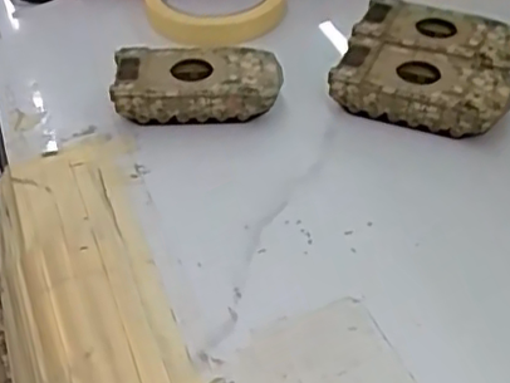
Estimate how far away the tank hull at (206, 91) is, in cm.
42.0
